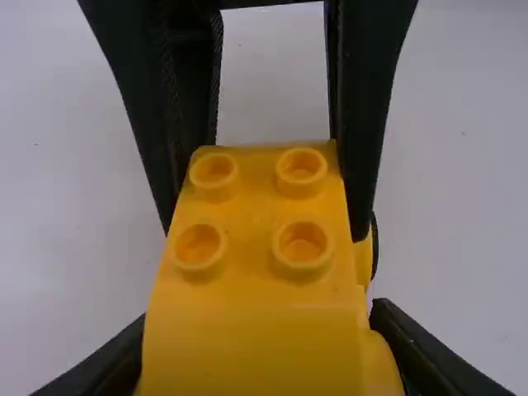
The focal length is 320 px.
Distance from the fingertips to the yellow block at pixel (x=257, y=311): 1.9 in.
